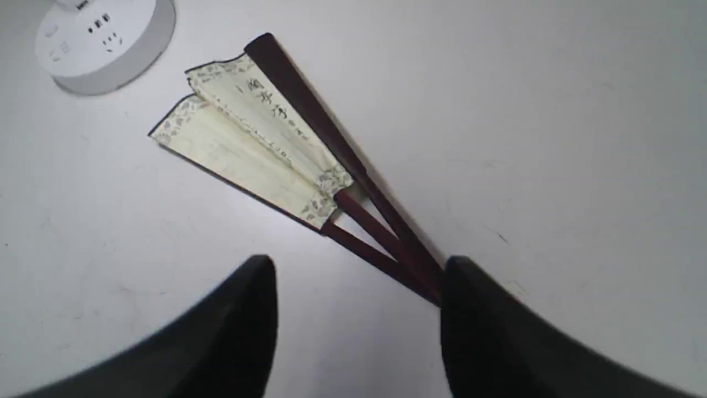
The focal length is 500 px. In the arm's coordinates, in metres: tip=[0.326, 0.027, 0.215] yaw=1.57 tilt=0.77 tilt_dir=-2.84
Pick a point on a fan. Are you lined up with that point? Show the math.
Fan: at (259, 143)
Where the gripper would land if it went straight down: (454, 346)
Offset right in the image: about -0.156 m
Offset up in the image: about 0.166 m
Image right, in the arm's axes = (cos(yaw), sin(yaw)) = (cos(1.57), sin(1.57)) = (0.001, 1.000)
Image up, in the arm's axes = (-sin(yaw), cos(yaw)) = (-1.000, 0.001)
Move = offset right * image right + offset up * image up = -0.156 * (0.001, 1.000) + 0.166 * (-1.000, 0.001) = (-0.166, -0.156) m
Target = tip + move = (0.326, 0.027) + (-0.166, -0.156) = (0.160, -0.129) m
Length of the move = sqrt((-0.166)^2 + (-0.156)^2) = 0.228 m
Lined up (within 0.02 m)? 0.228 >= 0.02, so no
